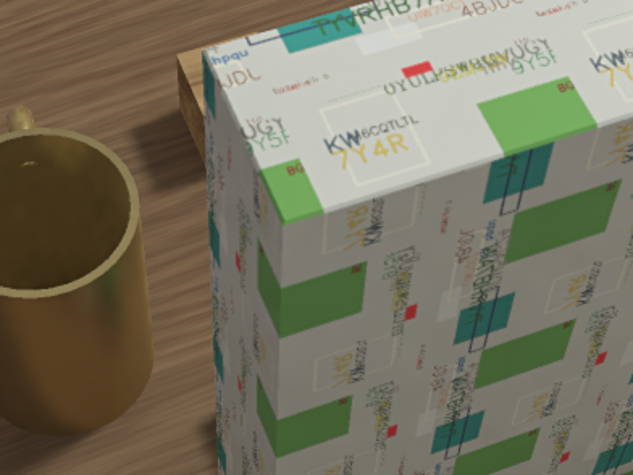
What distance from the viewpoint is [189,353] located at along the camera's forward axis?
0.66m

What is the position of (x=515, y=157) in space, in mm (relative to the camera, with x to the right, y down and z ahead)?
(46, -18, 379)

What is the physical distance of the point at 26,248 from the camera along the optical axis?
64.7 centimetres

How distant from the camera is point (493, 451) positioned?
524 mm

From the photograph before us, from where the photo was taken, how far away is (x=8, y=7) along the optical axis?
758 mm

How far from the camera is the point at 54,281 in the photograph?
673mm

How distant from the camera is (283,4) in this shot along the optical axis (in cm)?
76.5

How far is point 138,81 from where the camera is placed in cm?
73.7

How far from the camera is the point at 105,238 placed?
63.7 cm

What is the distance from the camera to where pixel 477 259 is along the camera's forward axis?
41.3 cm
